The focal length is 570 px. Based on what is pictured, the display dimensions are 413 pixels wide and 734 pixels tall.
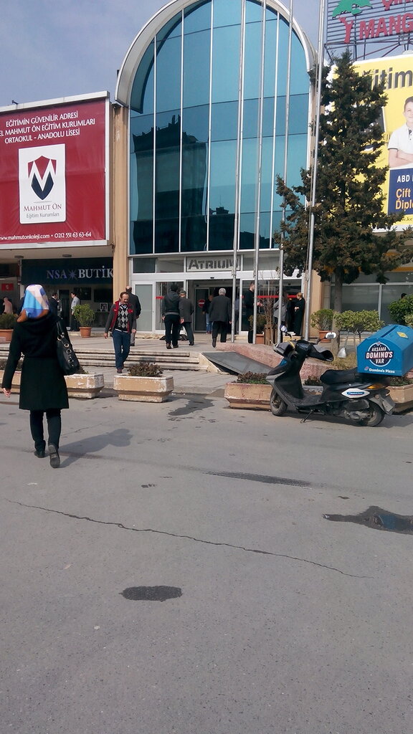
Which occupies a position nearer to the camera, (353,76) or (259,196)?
(353,76)

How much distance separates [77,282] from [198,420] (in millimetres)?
20348

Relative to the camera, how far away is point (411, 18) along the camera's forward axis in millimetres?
20125

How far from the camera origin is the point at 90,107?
23.5m

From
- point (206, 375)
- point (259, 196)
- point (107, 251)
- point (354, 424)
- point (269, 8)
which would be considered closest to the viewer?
point (354, 424)

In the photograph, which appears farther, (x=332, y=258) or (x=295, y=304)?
(x=295, y=304)

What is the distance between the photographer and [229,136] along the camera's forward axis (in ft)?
72.4

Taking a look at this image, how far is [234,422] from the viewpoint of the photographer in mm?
8547

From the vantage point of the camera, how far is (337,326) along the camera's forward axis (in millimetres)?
13398

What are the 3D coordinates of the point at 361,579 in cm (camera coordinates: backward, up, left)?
(-357, -132, -97)

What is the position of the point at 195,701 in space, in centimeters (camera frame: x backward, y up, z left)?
(-244, -142, 5)

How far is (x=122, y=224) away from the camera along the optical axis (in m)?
23.9

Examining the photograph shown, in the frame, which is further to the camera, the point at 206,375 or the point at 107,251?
the point at 107,251

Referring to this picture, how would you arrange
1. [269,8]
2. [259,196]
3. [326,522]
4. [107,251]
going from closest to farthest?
1. [326,522]
2. [259,196]
3. [269,8]
4. [107,251]

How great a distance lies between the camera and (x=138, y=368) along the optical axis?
33.8 feet

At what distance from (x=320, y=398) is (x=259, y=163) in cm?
1019

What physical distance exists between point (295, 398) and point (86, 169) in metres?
18.5

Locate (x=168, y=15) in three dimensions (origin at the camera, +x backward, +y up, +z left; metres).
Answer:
(-22.61, 13.87, 1.48)

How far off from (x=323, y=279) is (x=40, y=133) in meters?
15.5

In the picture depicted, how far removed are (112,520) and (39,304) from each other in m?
2.42

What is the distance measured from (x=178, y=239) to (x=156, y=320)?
3.48 meters

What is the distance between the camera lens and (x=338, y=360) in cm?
1198

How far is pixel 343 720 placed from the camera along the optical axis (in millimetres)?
2344
